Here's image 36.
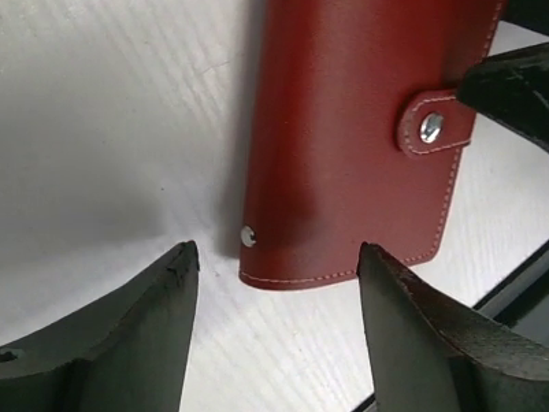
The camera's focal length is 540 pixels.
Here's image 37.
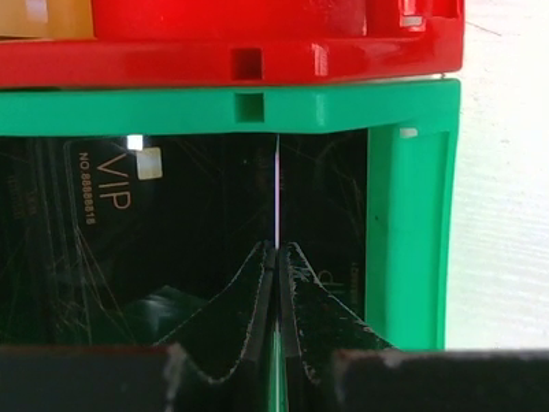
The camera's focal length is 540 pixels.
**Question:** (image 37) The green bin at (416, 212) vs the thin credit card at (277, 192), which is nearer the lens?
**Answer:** the green bin

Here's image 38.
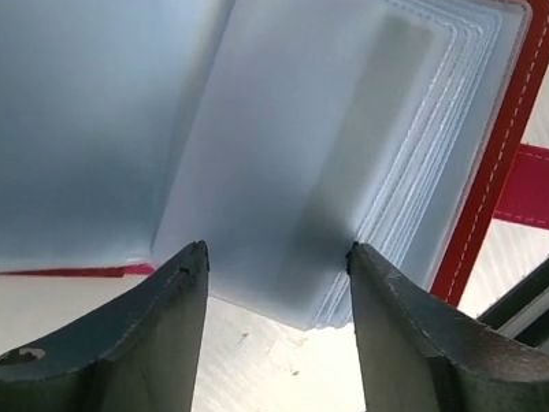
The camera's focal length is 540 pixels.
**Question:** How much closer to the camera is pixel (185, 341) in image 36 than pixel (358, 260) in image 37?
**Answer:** 71 mm

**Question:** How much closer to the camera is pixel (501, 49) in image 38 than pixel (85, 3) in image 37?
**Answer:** 65 mm

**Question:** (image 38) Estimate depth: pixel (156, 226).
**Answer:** about 150 mm

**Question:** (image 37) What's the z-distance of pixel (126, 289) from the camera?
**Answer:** about 200 mm

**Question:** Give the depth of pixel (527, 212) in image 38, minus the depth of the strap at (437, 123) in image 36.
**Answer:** -25 mm

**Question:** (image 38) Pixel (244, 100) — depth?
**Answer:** about 141 mm

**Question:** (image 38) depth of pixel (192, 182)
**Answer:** about 147 mm

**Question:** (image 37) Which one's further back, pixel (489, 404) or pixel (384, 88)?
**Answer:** pixel (384, 88)

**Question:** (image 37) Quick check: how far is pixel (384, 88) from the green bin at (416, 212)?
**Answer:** about 48 mm

